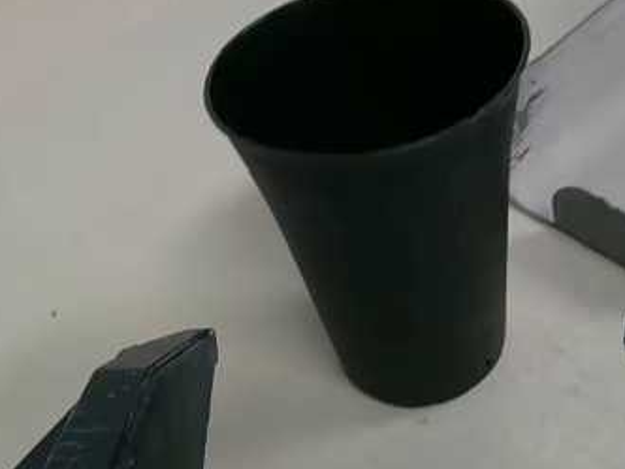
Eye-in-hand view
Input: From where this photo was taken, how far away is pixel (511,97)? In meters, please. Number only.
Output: 0.150
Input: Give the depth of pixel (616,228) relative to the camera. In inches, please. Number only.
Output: 8.8
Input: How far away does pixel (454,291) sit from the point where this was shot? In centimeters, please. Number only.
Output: 17.9
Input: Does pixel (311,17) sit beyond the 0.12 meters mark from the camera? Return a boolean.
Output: True
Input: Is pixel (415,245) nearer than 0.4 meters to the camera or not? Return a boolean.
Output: True
